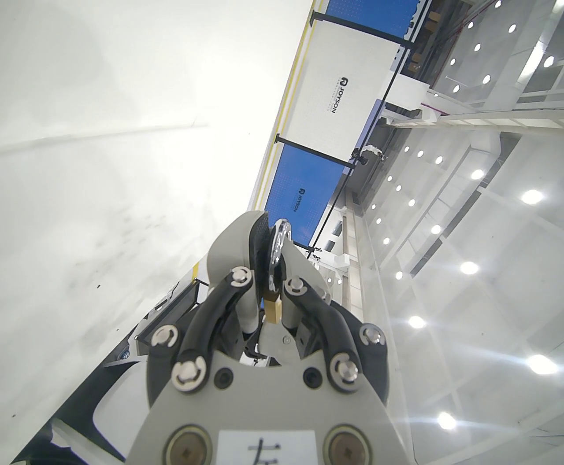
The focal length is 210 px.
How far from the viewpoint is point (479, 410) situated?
296.5cm

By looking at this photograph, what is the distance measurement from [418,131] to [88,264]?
8.306m

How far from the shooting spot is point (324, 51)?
229.9 centimetres

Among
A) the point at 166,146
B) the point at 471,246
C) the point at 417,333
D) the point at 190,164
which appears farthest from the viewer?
the point at 417,333

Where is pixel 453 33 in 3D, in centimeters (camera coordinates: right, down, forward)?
(443.8, -496.6, 459.0)

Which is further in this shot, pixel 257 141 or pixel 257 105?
pixel 257 141

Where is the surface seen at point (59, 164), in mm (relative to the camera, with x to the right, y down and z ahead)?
(-145, -46, 132)

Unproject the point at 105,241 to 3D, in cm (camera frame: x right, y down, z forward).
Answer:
(-16.4, 0.8, 19.8)

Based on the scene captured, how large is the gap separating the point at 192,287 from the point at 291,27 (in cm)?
230.7

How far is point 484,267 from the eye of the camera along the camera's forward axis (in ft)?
11.869

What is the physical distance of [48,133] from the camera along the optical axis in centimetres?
11.8

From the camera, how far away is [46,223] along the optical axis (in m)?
0.139

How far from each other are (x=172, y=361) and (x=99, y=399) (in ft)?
1.863

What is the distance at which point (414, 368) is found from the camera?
167.31 inches

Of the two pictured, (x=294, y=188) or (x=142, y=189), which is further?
(x=294, y=188)

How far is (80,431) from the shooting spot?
1.223ft

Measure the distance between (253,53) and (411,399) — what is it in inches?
236.39

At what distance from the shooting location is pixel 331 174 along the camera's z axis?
2.956 metres

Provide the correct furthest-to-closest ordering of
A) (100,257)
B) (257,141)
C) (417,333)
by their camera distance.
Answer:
(417,333)
(257,141)
(100,257)

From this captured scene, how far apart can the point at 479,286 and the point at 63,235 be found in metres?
5.280

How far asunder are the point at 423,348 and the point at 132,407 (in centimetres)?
552.8

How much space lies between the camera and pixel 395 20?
6.383 ft

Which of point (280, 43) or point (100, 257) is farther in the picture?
point (280, 43)
